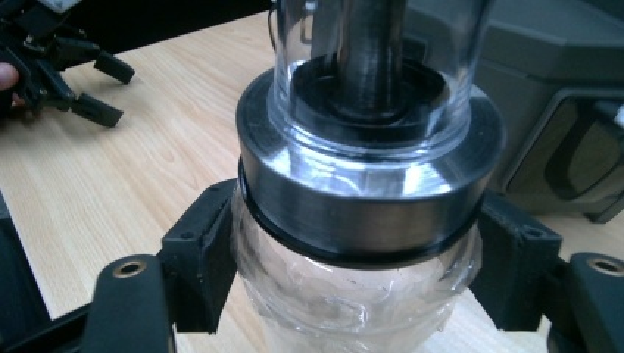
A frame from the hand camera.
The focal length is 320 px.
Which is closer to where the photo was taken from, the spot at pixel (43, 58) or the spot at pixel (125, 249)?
the spot at pixel (125, 249)
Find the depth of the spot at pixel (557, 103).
0.177 m
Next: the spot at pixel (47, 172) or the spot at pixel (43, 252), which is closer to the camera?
the spot at pixel (43, 252)
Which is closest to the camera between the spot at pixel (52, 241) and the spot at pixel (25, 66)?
the spot at pixel (52, 241)
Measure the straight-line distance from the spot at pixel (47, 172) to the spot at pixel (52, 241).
0.088 m
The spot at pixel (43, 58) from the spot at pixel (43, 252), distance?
0.194 m
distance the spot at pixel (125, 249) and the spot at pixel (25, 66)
0.193 m
